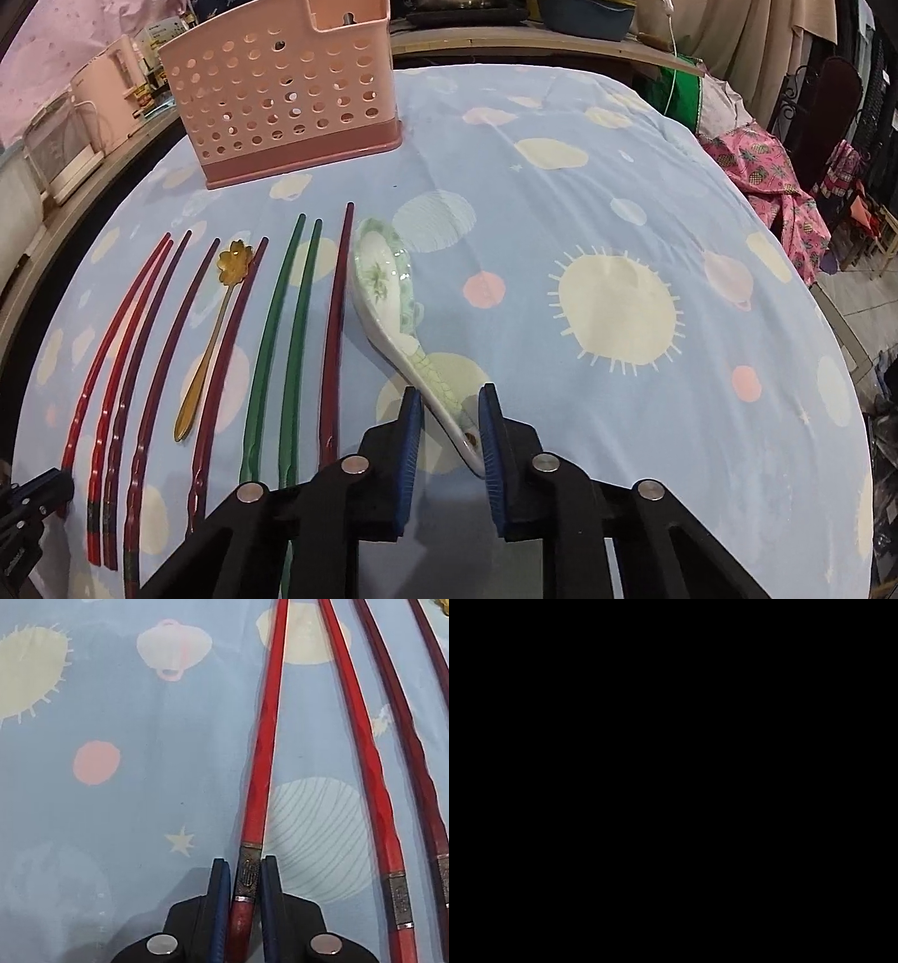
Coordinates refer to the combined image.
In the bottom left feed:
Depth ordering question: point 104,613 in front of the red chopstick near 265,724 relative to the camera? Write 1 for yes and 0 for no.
0
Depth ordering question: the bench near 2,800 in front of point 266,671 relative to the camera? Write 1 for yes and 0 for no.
1
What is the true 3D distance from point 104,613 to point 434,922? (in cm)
~20.7 cm
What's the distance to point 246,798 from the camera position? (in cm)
Depth: 13.9 cm.
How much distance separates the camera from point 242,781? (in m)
I'd say 0.142 m.
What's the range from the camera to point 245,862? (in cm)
It's about 12.8 cm away.
